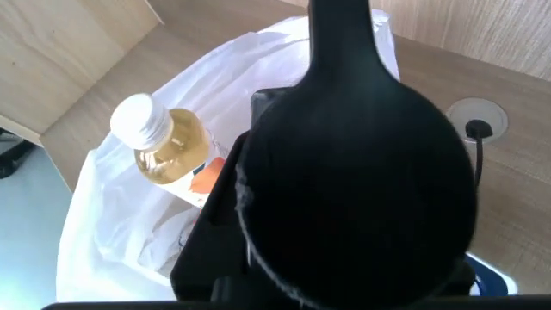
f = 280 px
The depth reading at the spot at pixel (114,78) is 55.5 cm.
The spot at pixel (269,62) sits 32.6 cm from the camera.
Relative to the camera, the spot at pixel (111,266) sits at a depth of 27.0 cm.
